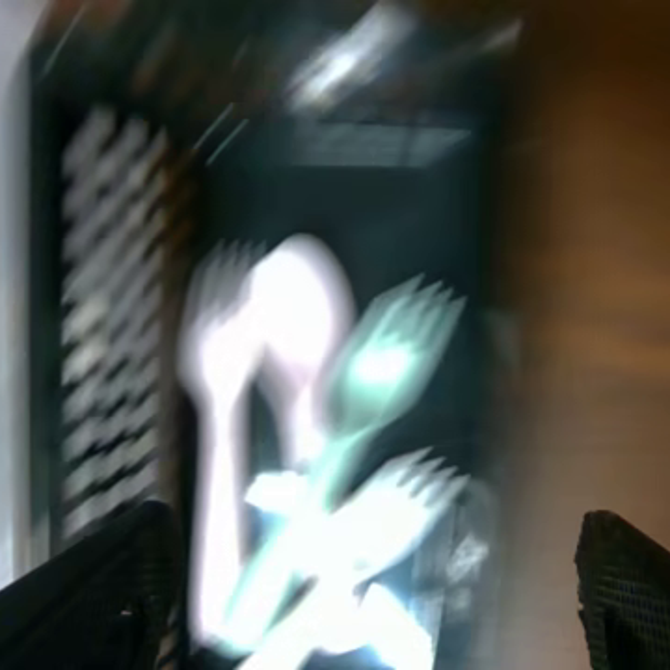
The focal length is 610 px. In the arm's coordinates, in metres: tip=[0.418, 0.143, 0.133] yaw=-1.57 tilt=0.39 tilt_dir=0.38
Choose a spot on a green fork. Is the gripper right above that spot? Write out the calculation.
Green fork: at (382, 375)
Spot straight below the gripper: (432, 398)
Offset right in the image ≈ -0.019 m
Offset up in the image ≈ 0.008 m
Image right, in the arm's axes = (cos(yaw), sin(yaw)) = (cos(-1.57), sin(-1.57)) = (0.001, -1.000)
Image up, in the arm's axes = (-sin(yaw), cos(yaw)) = (1.000, 0.001)
Move = offset right × image right + offset up × image up = -0.019 × (0.001, -1.000) + 0.008 × (1.000, 0.001) = (0.008, 0.019) m
New position = tip + move = (0.418, 0.143) + (0.008, 0.019) = (0.426, 0.162) m
Length of the move = √(0.008² + 0.019²) = 0.021 m
Lined up (within 0.02 m)? 0.021 ≥ 0.02, so no
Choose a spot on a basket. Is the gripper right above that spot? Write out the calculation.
Basket: at (93, 335)
Spot straight below the gripper: (432, 398)
Offset right in the image ≈ -0.103 m
Offset up in the image ≈ 0.026 m
Image right, in the arm's axes = (cos(yaw), sin(yaw)) = (cos(-1.57), sin(-1.57)) = (0.001, -1.000)
Image up, in the arm's axes = (-sin(yaw), cos(yaw)) = (1.000, 0.001)
Move = offset right × image right + offset up × image up = -0.103 × (0.001, -1.000) + 0.026 × (1.000, 0.001) = (0.026, 0.103) m
New position = tip + move = (0.418, 0.143) + (0.026, 0.103) = (0.444, 0.246) m
Length of the move = √(0.026² + 0.103²) = 0.106 m
Lined up (within 0.02 m)? 0.106 ≥ 0.02, so no
